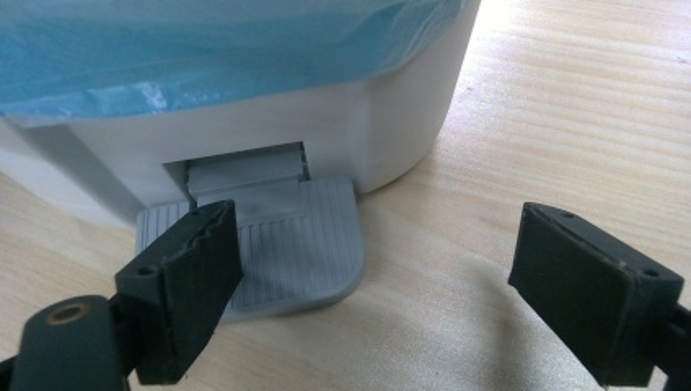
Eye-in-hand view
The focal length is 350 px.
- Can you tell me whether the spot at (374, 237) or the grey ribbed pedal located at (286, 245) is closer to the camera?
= grey ribbed pedal located at (286, 245)
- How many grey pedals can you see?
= One
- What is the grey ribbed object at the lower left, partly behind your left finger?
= It is the foot pedal of a bin.
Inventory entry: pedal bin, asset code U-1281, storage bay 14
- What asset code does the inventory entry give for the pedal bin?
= U-1281
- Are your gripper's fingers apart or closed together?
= Apart
